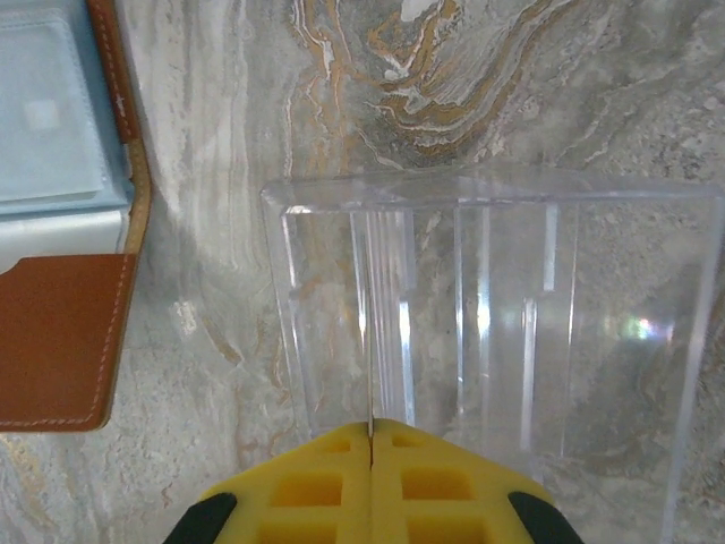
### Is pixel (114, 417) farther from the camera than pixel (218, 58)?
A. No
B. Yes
B. Yes

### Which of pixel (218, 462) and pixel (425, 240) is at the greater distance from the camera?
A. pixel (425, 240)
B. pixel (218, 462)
B. pixel (218, 462)

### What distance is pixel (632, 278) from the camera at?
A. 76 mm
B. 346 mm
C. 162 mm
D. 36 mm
C. 162 mm

